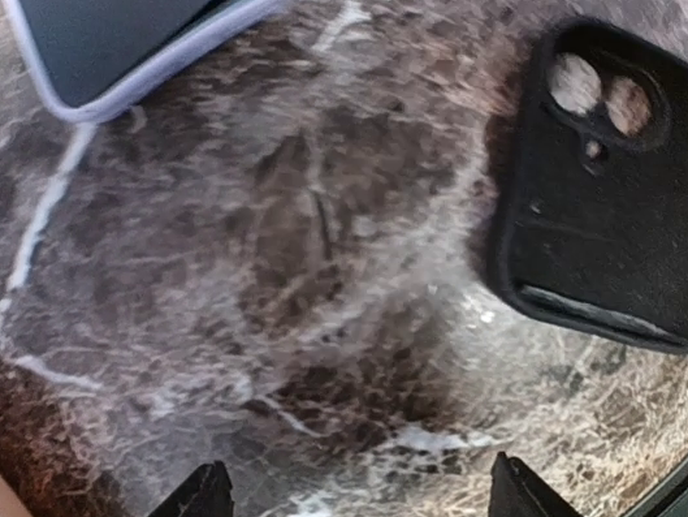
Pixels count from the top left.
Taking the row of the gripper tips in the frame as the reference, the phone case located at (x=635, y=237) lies above it.
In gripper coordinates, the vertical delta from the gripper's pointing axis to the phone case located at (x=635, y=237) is 4.8 centimetres up.
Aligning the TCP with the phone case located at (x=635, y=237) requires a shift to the right.
